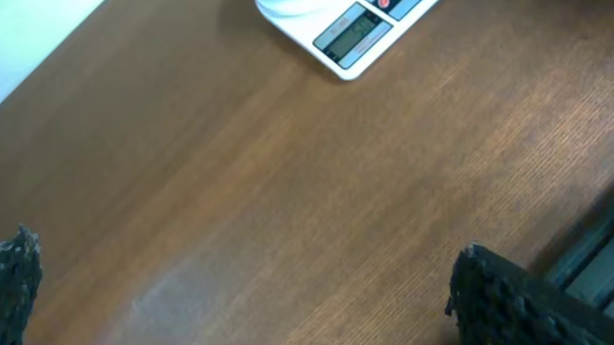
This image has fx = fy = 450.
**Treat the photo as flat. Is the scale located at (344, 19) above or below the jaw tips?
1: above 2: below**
1

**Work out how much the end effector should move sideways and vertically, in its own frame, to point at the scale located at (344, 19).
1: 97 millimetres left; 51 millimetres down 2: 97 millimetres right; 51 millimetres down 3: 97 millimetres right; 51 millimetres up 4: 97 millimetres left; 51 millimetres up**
2

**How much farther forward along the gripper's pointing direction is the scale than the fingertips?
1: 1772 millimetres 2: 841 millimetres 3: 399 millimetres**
3

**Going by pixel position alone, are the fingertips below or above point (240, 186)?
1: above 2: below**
2

